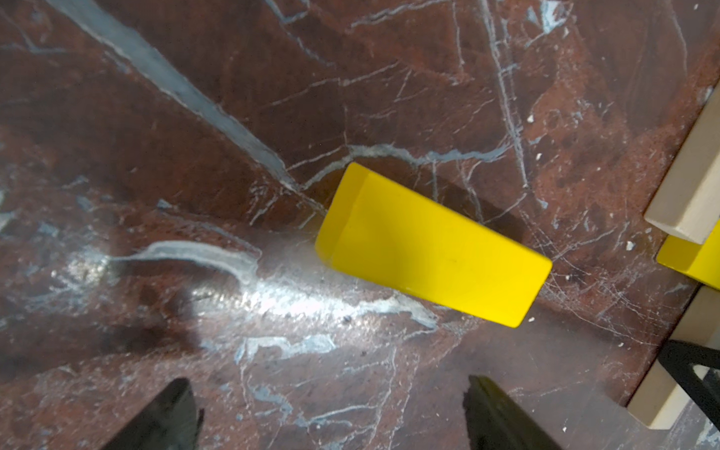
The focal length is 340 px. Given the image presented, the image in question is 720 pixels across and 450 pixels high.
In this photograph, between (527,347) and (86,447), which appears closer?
(86,447)

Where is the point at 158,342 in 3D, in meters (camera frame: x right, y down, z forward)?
(-0.063, 0.034, 0.101)

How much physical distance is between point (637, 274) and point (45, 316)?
0.259 m

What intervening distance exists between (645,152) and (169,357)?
213 mm

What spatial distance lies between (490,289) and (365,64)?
8.6 cm

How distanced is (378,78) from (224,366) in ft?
0.336

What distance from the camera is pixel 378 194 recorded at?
9.7cm

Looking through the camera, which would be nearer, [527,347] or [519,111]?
[519,111]

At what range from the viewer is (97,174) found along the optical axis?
0.080 meters

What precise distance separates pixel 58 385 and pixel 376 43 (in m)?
0.133

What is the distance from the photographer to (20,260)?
0.079 m

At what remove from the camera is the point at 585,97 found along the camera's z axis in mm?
138

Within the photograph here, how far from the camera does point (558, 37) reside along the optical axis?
12.3 cm

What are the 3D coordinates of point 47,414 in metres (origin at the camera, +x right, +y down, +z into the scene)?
(-0.093, 0.053, 0.095)

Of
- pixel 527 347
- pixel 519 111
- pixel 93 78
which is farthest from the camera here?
pixel 527 347

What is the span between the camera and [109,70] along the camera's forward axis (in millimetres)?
74

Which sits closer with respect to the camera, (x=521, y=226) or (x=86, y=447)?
(x=86, y=447)

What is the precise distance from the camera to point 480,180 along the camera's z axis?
0.131 m

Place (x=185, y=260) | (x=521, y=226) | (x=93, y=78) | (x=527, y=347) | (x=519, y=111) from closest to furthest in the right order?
(x=93, y=78) < (x=185, y=260) < (x=519, y=111) < (x=521, y=226) < (x=527, y=347)

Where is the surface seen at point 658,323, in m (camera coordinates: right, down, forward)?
(0.179, 0.055, 0.224)

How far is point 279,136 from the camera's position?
9.5 cm

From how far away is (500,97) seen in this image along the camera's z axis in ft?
0.400
